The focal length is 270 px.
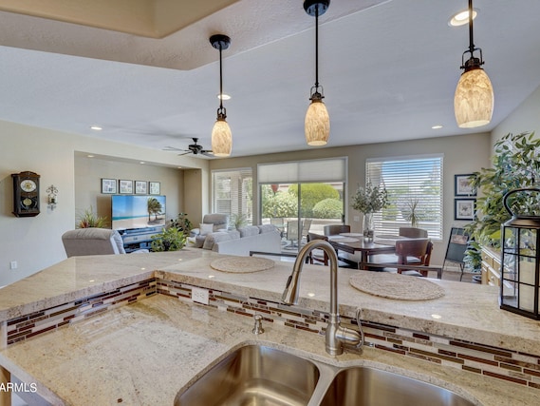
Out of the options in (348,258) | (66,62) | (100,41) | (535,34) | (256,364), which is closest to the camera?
(256,364)

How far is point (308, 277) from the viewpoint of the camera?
139cm

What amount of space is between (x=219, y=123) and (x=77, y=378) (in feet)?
4.68

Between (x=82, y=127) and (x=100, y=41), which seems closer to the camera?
(x=100, y=41)

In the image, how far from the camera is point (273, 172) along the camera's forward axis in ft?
23.0

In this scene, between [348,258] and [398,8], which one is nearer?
[398,8]

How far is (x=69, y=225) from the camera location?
481cm

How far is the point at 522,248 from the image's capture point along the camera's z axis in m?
0.91

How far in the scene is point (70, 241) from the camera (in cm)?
341

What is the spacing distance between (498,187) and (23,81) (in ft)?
14.7

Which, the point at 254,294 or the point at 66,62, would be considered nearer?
the point at 254,294

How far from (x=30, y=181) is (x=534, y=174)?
6071 mm

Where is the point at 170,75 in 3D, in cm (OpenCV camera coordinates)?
(-98, -126, 265)

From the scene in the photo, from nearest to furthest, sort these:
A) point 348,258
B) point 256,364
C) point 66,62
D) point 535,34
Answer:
point 256,364 < point 535,34 < point 66,62 < point 348,258

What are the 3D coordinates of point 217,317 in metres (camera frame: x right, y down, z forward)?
(-0.25, 0.55, 1.29)

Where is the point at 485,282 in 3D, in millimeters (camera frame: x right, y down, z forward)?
(2481, 917, 3043)

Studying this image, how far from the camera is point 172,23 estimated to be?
1397 mm

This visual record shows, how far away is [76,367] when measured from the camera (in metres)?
0.91

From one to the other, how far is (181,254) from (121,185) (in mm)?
5433

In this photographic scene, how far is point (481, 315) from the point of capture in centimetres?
93

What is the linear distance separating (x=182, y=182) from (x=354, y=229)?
17.4ft

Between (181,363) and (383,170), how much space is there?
18.4 feet

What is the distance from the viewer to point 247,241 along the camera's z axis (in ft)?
15.4
